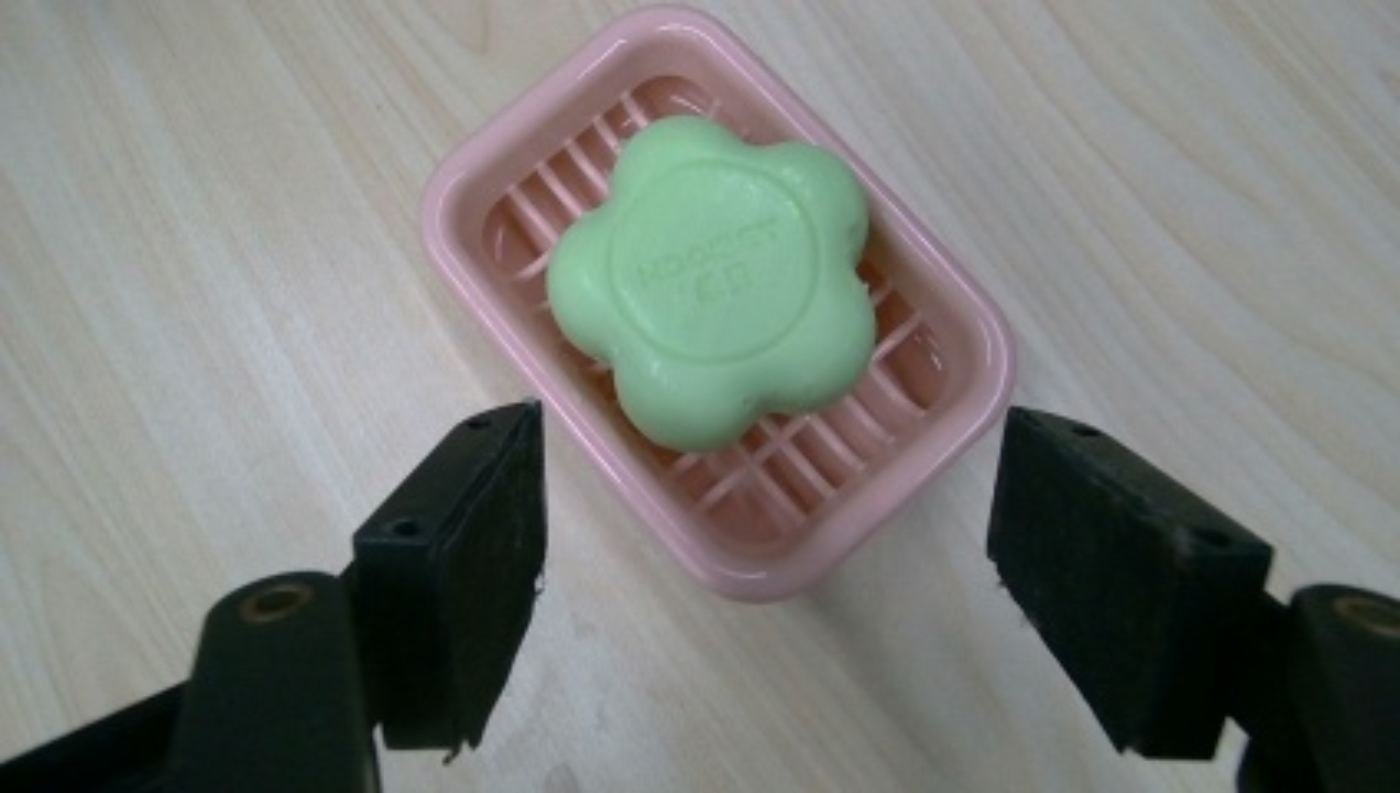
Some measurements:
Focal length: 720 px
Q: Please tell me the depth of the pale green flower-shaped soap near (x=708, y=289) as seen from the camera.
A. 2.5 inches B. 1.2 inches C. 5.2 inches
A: C
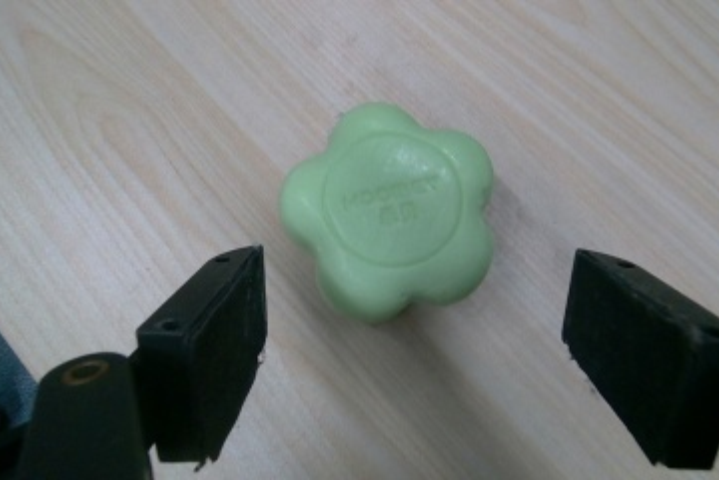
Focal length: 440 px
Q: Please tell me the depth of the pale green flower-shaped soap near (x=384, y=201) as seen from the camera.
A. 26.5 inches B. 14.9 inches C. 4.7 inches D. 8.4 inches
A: C
